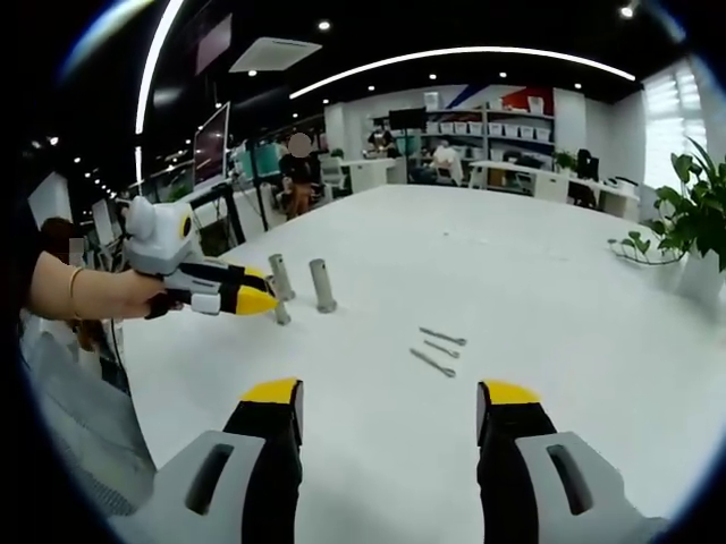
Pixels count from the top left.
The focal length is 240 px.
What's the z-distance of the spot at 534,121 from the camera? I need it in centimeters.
About 337.1 centimeters from the camera.
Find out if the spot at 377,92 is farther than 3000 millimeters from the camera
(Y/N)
Y.
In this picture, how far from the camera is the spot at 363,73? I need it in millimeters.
Approximately 3946 millimeters.
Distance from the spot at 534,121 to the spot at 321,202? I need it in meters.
Somewhere around 4.572 meters.
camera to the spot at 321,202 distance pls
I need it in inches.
It's 101.5 inches away.
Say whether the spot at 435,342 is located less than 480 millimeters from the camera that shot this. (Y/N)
Y.
